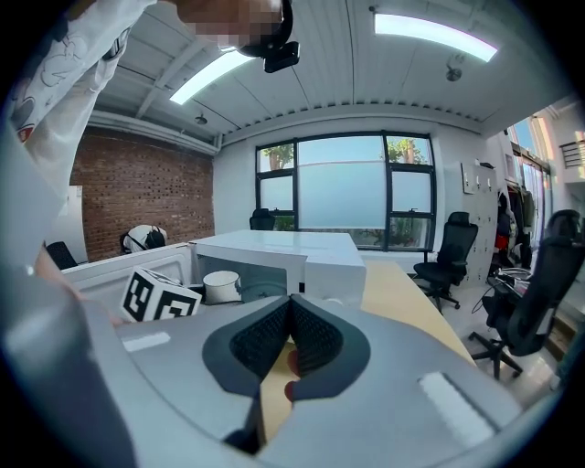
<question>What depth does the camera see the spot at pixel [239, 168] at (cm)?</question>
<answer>252.0 cm.</answer>
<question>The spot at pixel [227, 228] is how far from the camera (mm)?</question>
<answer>2775 mm.</answer>
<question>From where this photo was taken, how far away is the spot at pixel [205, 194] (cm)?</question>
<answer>268.2 cm.</answer>
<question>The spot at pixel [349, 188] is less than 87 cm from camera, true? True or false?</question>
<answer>False.</answer>
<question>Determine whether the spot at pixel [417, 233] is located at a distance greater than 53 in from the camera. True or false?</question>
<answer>True.</answer>
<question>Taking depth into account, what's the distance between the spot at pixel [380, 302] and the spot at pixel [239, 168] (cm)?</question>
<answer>295.2 cm.</answer>
